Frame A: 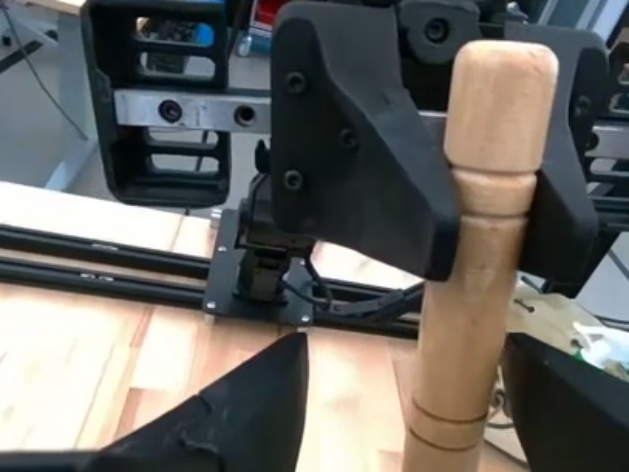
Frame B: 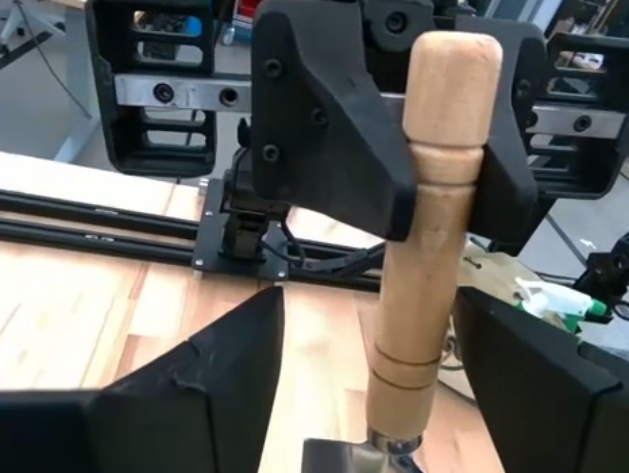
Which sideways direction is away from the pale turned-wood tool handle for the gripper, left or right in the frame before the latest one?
left
